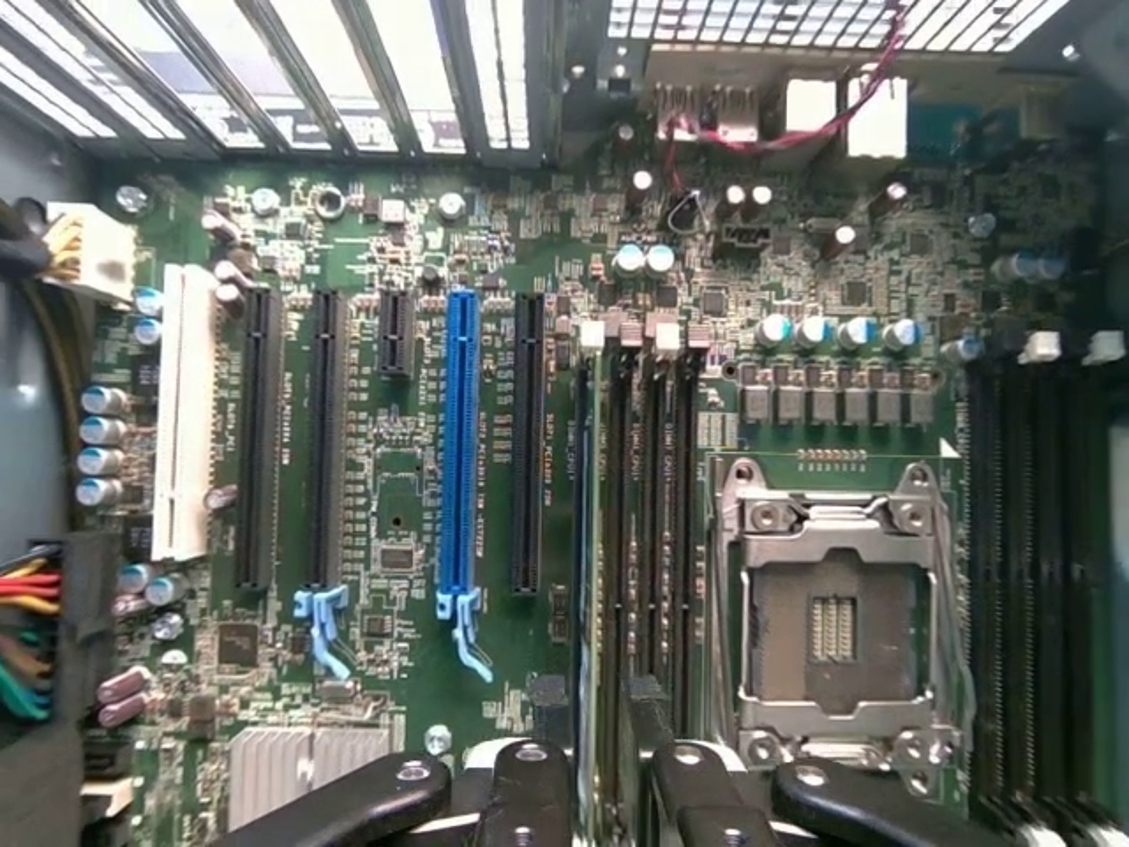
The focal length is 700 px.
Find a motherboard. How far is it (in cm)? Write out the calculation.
Location: (461, 450)
Edges: (83, 502), (969, 492)
Size in pixels = sqrt((969 - 83)^2 + (502 - 492)^2) = 886 px
Actual size: about 27.2 cm
Distance = focal length * actual size / size in pixels = 700 * 27.2 / 886 = 21.5 cm
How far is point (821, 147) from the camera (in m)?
0.206
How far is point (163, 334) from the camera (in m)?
0.200
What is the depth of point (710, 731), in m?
0.211
